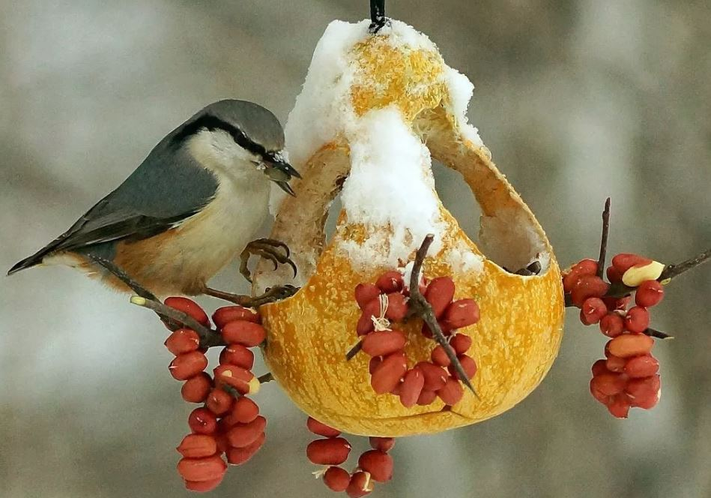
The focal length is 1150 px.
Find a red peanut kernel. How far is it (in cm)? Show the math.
Position in the image: (201, 468)
Edge pixels: (177, 469), (226, 467)
Apparent size = sqrt((226 - 177)^2 + (469 - 467)^2) = 49 px
Actual size ≈ 1.7 cm
Distance from the camera = focal length * actual size / apparent size = 1150 * 1.7 / 49 = 39.9 cm
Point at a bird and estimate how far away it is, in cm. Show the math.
Position in the image: (183, 207)
Edge pixels: (7, 272), (282, 142)
Apparent size = sqrt((282 - 7)^2 + (272 - 142)^2) = 304 px
Actual size ≈ 12.9 cm
Distance from the camera = focal length * actual size / apparent size = 1150 * 12.9 / 304 = 48.8 cm
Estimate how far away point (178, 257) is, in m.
0.48
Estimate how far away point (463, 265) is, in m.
0.42
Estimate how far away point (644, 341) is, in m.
0.43
